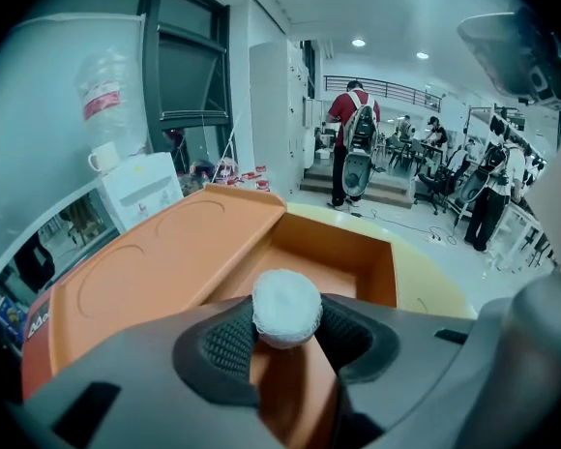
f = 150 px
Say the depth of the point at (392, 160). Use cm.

326.9 cm

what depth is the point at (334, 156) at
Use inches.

57.6 in

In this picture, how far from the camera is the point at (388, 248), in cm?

12.3 cm

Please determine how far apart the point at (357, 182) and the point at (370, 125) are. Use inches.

22.7 in

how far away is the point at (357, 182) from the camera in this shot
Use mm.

1405 mm

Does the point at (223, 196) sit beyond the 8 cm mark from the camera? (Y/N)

Y

